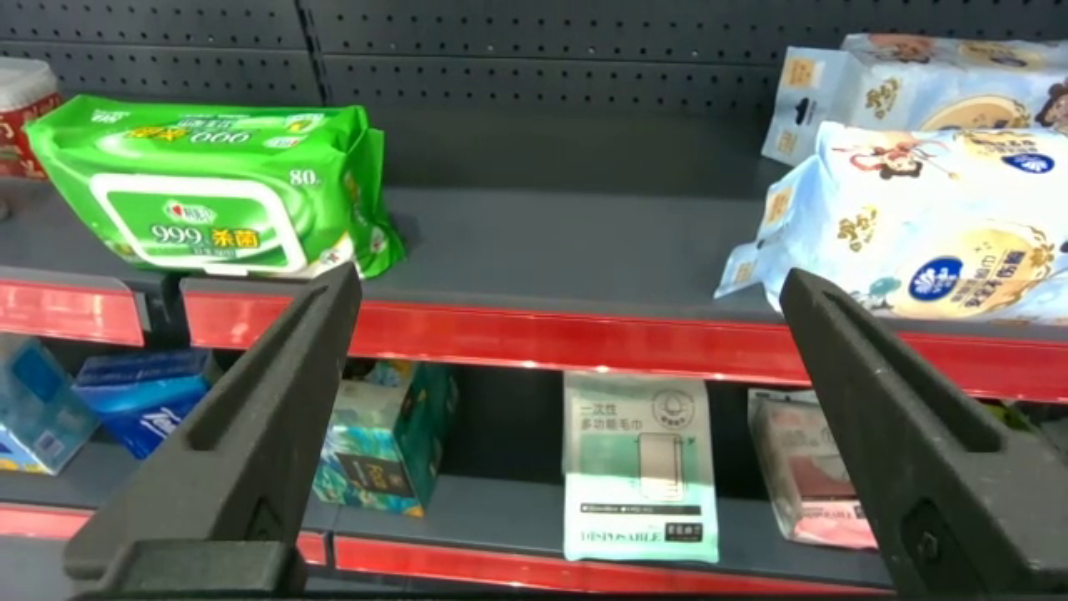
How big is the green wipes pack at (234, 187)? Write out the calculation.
Actual size ≈ 19.2 cm
Endpoints: (51, 180), (380, 194)
Size in pixels = sqrt((380 - 51)^2 + (194 - 180)^2) = 329 px
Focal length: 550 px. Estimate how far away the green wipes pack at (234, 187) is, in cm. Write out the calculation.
Depth = focal length * actual size / size in pixels = 550 * 19.2 / 329 = 32.1 cm
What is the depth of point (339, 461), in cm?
59.3
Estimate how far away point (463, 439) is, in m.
0.74
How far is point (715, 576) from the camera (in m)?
0.61
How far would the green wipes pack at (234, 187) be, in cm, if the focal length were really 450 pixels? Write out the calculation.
Depth = focal length * actual size / size in pixels = 450 * 19.2 / 329 = 26.3 cm
